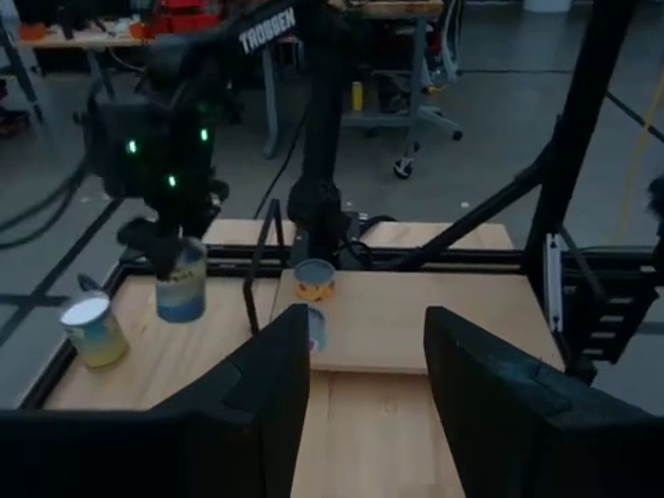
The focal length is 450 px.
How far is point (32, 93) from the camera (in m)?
3.688
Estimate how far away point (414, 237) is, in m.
0.894
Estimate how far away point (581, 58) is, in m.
0.560
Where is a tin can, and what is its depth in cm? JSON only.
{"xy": [183, 288], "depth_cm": 58.0}
